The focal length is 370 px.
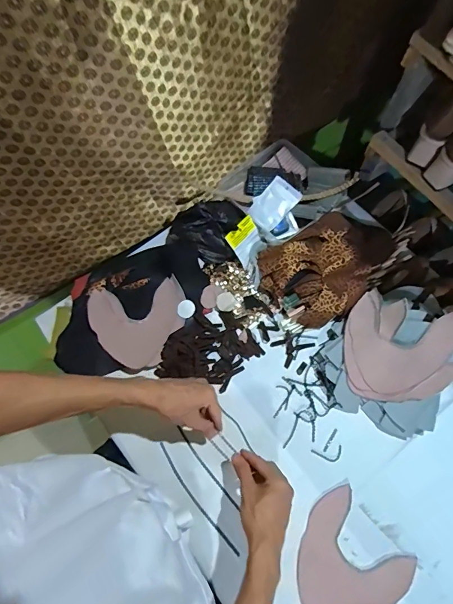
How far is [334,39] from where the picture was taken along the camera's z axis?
71.2cm

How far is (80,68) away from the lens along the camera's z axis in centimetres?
47.1

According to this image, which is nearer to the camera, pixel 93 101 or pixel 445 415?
pixel 93 101

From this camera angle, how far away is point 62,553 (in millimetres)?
286

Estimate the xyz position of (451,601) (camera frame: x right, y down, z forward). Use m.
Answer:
(0.340, 0.452, 0.554)

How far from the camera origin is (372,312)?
2.184 ft

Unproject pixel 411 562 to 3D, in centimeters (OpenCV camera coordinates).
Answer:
(28.7, 40.4, 56.9)

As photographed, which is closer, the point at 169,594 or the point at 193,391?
the point at 169,594

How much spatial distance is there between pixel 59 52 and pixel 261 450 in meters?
0.648

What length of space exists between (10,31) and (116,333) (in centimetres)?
45.3

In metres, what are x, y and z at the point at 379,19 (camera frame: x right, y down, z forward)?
(0.311, -0.574, 0.746)

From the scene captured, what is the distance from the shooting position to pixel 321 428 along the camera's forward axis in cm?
64.7

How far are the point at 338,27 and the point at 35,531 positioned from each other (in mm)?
881

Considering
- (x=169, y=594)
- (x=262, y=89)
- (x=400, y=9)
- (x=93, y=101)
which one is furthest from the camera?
(x=400, y=9)

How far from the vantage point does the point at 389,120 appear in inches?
30.09

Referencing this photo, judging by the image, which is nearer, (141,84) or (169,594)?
(169,594)

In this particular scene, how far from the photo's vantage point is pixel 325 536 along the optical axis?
1.925 ft

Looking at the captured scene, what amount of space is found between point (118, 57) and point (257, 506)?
2.047 feet

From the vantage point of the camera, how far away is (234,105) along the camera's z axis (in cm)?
68.6

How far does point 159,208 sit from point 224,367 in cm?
38.1

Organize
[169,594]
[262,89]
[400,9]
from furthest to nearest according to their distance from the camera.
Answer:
[400,9] → [262,89] → [169,594]

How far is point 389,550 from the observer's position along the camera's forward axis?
1.893 ft

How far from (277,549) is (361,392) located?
30.2 centimetres
